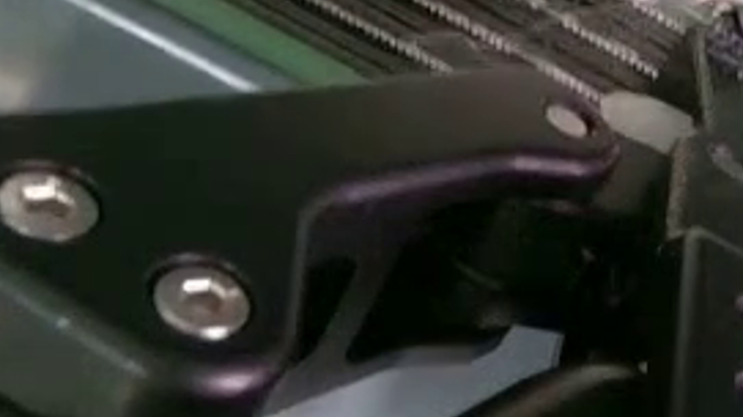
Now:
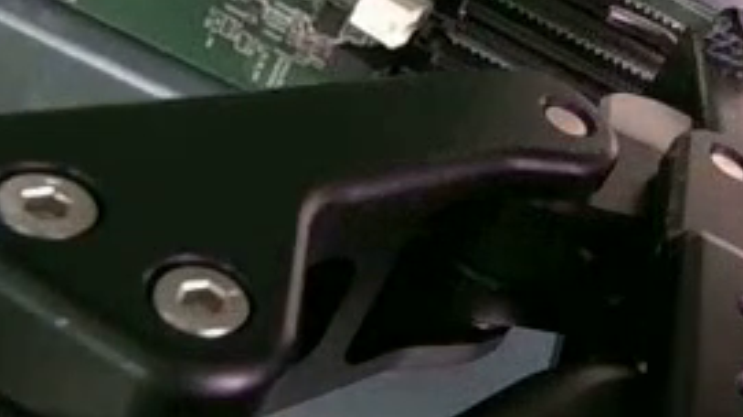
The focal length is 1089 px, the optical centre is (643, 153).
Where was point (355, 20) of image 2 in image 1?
out of view
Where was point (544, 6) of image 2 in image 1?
out of view
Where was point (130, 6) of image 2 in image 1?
out of view
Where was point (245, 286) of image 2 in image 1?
on the gripper
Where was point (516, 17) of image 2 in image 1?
out of view
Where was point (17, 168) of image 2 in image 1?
on the gripper
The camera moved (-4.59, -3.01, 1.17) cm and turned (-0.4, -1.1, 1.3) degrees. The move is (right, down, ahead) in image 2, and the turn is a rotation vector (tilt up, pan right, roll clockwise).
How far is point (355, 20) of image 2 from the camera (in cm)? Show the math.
Match in image 1: out of view, so can't triangulate
Depth ≈ 15.2 cm
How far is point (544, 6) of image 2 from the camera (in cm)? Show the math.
Match in image 1: out of view, so can't triangulate
Depth ≈ 16.7 cm
